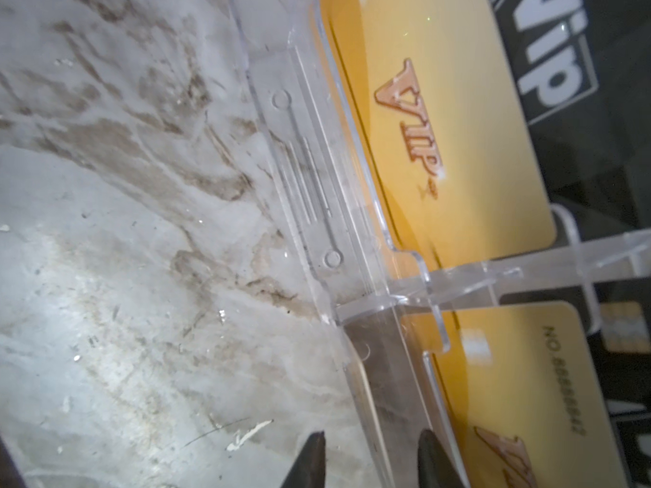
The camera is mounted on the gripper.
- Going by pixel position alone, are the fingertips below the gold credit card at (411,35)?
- Yes.
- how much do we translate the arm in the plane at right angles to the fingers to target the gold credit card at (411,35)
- 0.9 cm right and 10.0 cm up to line up with the gold credit card at (411,35).
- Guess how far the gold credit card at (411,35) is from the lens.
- 8.2 cm from the camera.
